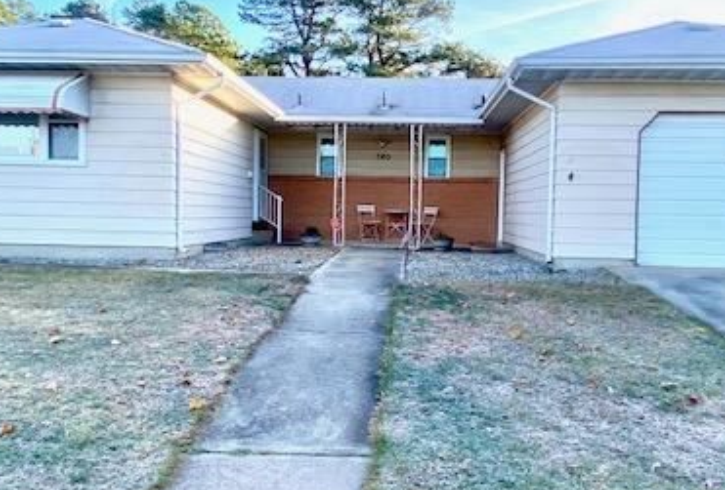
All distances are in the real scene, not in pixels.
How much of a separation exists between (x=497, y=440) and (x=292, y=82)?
1386 cm

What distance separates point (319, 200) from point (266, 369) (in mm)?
10662

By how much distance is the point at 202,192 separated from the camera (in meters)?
10.2

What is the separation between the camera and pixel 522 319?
18.5 ft

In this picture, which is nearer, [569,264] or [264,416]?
[264,416]

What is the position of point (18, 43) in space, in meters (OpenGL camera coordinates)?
(-5.03, 2.97, -8.47)

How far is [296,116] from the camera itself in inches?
504

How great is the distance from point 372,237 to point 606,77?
7527 mm

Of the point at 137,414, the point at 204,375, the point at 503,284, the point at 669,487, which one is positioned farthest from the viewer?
the point at 503,284

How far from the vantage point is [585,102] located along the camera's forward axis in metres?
8.16

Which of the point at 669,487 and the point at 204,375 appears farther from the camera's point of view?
the point at 204,375

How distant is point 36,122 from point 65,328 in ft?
17.3

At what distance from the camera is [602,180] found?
326 inches

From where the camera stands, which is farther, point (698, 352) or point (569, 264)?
point (569, 264)

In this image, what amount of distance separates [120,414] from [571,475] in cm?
234

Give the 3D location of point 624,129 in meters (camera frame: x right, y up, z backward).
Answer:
(3.76, 1.66, -8.17)

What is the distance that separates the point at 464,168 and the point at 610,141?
6.18 metres

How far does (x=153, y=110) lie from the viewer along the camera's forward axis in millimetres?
8763

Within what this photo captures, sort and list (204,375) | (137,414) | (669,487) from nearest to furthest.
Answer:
1. (669,487)
2. (137,414)
3. (204,375)

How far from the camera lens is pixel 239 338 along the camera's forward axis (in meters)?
4.86

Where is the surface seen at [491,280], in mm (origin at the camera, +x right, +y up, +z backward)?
(1726, -443, -7839)

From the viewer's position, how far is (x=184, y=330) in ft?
16.6

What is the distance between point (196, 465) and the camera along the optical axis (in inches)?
112
